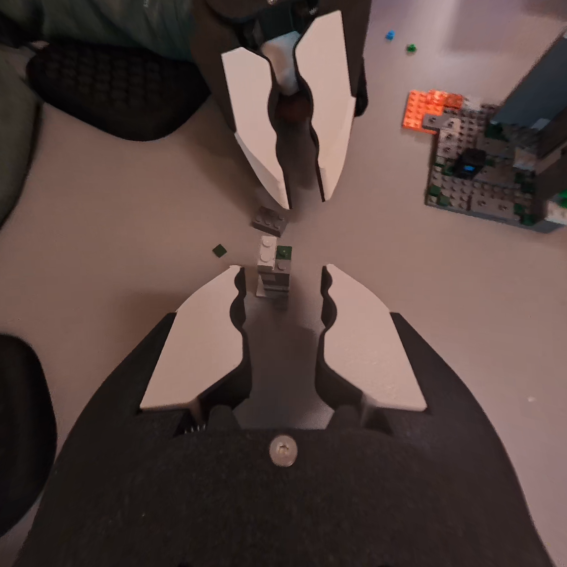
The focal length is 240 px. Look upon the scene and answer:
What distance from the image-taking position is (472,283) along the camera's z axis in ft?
0.589

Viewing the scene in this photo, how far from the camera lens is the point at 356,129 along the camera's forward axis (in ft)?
0.747

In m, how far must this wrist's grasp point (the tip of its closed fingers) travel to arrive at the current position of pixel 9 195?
0.245

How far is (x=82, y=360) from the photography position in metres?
0.168

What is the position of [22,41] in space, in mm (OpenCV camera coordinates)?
(-292, -270, 265)

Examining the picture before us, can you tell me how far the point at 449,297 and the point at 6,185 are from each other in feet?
1.198

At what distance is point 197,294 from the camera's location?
4.04 inches

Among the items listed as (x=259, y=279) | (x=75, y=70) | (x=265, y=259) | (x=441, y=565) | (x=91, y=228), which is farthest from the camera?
(x=75, y=70)

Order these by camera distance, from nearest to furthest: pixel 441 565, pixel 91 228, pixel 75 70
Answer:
pixel 441 565 < pixel 91 228 < pixel 75 70

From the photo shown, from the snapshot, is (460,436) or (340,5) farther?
(340,5)

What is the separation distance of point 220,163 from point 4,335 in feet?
0.688

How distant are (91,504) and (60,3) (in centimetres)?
38.6

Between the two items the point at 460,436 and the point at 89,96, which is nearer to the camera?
the point at 460,436

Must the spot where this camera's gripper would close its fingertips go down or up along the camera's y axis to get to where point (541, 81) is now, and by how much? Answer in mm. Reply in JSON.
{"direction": "up", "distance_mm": 144}

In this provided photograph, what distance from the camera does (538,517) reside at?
0.137m

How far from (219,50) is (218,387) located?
17.8 centimetres

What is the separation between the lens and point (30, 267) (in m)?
0.190

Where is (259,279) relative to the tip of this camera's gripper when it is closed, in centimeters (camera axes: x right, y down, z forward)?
(-1.8, 0.6, 3.6)

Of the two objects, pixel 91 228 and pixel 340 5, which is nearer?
pixel 340 5

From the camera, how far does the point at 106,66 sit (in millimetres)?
233

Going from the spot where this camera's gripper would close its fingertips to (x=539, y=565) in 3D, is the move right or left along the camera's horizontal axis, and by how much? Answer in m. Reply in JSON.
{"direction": "right", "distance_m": 0.042}

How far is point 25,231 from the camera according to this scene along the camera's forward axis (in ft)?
0.657

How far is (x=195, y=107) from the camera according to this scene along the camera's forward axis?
0.236 m

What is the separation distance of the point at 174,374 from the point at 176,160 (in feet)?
0.713

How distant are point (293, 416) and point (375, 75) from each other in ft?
1.088

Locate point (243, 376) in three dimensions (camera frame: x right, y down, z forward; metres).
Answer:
(-0.012, 0.028, 0.072)

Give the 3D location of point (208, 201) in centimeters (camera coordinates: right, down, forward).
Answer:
(-6.5, -7.1, 20.6)
